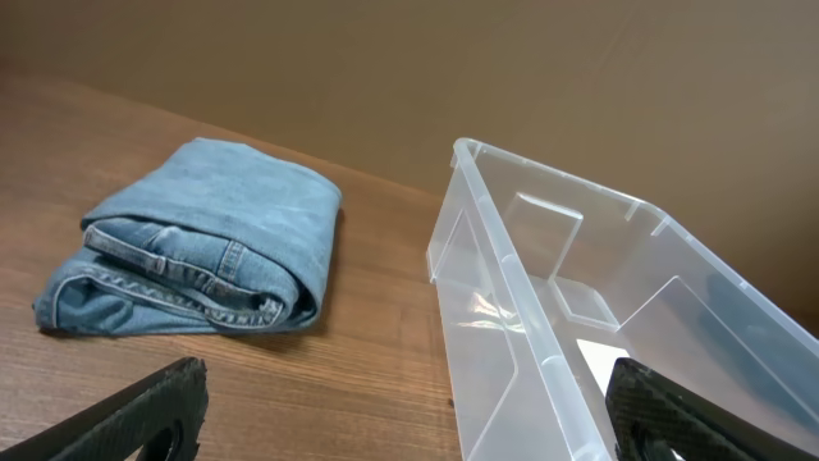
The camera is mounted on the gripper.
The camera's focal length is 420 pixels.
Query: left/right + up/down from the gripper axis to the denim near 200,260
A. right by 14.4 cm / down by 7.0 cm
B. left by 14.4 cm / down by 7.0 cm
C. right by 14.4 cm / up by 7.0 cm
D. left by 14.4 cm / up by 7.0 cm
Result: B
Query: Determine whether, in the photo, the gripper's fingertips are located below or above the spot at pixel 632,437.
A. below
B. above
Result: B
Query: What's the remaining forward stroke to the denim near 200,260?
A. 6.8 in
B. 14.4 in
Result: A
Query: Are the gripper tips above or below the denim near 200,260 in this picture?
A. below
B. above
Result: A
